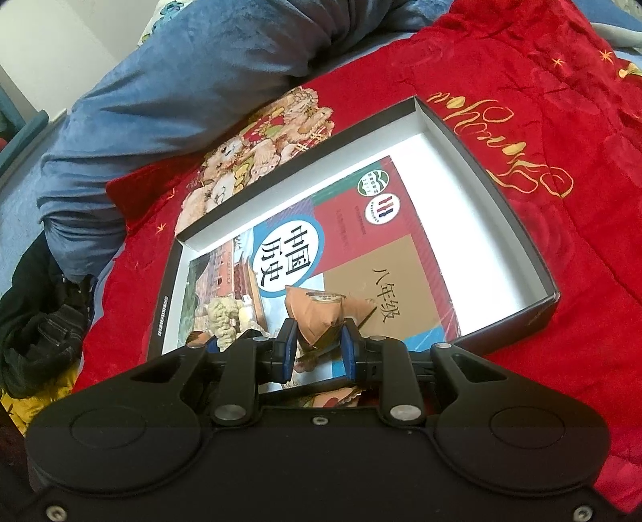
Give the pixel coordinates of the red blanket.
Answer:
(562, 121)

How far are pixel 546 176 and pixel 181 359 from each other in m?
0.25

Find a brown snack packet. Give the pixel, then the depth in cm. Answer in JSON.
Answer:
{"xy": [321, 311], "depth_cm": 13.4}

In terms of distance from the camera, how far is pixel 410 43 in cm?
40.0

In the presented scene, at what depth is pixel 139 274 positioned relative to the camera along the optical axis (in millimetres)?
433

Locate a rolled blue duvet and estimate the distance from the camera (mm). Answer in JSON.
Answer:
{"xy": [181, 88], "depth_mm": 433}

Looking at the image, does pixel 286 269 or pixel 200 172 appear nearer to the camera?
pixel 286 269

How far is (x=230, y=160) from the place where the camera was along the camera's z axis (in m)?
0.48

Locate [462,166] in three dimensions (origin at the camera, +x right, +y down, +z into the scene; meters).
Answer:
(0.107, -0.064, 0.199)

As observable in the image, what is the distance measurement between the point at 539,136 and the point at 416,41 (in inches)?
12.99

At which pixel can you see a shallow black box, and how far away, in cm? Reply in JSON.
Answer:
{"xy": [518, 225], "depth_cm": 13.1}

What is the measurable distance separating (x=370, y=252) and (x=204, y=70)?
0.44 meters

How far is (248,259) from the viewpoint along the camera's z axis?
0.29 m

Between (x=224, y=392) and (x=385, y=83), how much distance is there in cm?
42.0

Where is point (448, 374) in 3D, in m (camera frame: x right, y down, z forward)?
(0.034, 0.032, 0.069)

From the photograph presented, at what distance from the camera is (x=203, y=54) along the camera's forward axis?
1.305 ft

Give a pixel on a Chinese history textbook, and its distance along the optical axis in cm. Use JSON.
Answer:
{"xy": [361, 245], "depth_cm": 22.7}

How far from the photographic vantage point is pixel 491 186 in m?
0.15

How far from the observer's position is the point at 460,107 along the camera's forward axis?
25.3 cm

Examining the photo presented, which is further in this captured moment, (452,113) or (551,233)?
(452,113)

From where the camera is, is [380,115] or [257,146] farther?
[257,146]

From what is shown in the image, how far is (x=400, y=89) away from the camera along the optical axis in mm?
338
